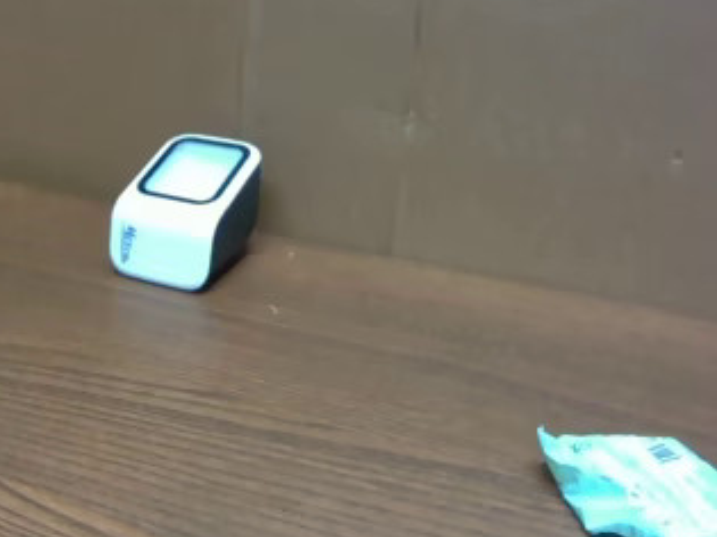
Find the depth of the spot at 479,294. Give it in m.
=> 0.602 meters
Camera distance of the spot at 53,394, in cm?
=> 41.6 centimeters
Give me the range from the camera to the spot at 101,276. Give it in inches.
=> 22.1 inches
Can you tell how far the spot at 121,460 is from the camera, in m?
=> 0.372 meters
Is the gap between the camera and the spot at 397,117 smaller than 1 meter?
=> Yes
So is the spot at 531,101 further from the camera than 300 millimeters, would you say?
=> Yes
